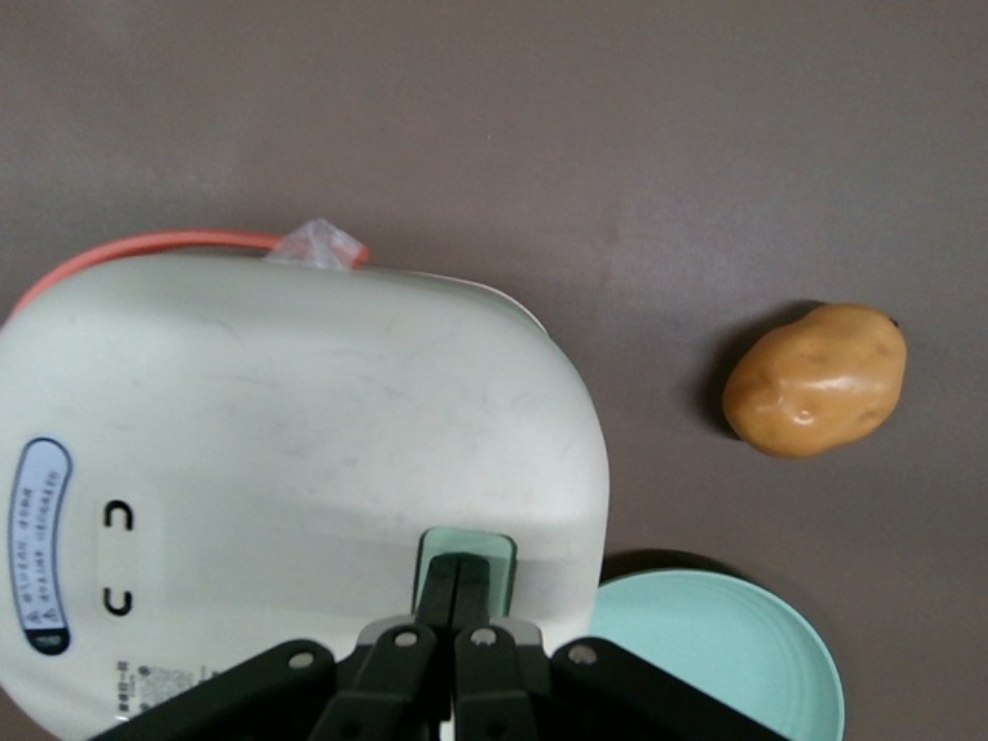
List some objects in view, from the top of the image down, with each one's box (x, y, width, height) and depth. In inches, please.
white plastic appliance: [0, 255, 608, 484], 6.0 in
yellow potato: [722, 304, 184, 153], 10.9 in
light turquoise plate: [590, 570, 254, 171], 13.8 in

